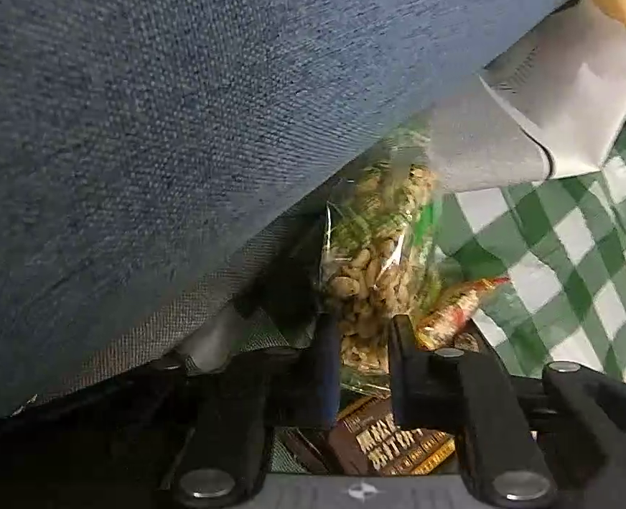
(1) Is the spot at pixel (614,356) nearer the camera than the spot at pixel (143,64) is? Answer yes or no.
Solution: No
(2) Using depth, how far is the spot at pixel (235,290) from the spot at pixel (143,64)? [inches] Reply in plain English.
Solution: About 5.5 inches, straight-line.
(3) Depth estimate for the spot at pixel (482,129), please. [inches] Reply in plain English.
Solution: About 10.3 inches from the camera.
(4) How far do you reckon the spot at pixel (196,116) is from the spot at pixel (482,129)? [inches] Reply in plain English.
Solution: I'd say 8.6 inches.
(5) What distance is there between the spot at pixel (599,26) and the spot at pixel (617,233)? [inches] Reply in plain English.
Solution: I'd say 6.6 inches.
